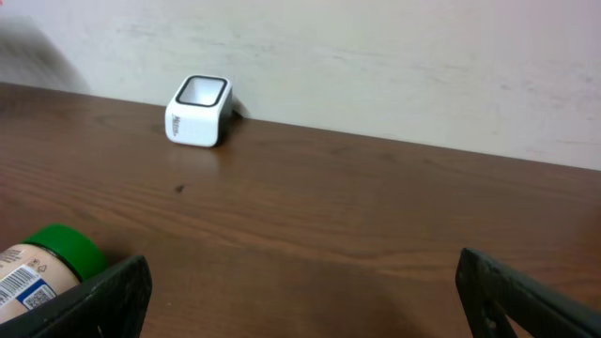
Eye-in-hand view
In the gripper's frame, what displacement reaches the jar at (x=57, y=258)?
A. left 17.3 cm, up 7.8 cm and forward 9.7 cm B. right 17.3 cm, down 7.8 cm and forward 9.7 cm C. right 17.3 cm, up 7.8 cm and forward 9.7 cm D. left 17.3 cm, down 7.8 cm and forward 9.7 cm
D. left 17.3 cm, down 7.8 cm and forward 9.7 cm
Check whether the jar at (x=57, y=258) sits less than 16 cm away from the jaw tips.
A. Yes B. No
B. No
